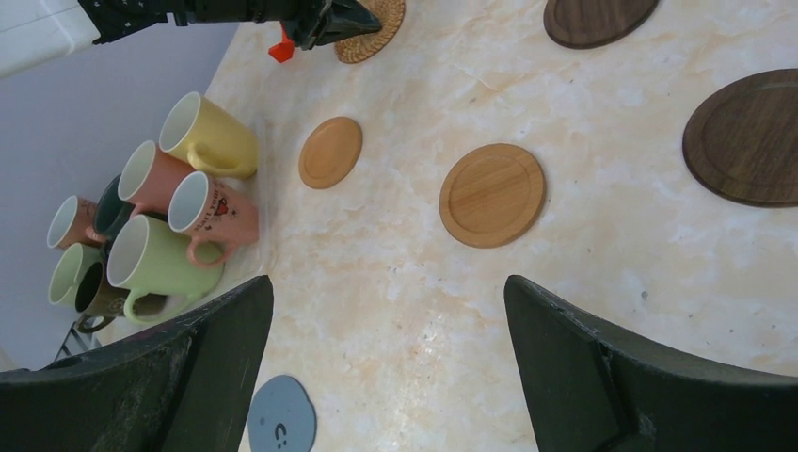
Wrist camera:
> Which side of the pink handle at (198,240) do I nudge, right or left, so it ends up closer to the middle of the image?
left
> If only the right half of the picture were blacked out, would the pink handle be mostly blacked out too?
no
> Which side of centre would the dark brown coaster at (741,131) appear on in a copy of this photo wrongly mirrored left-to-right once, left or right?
left
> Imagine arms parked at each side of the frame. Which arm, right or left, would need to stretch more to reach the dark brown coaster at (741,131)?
left
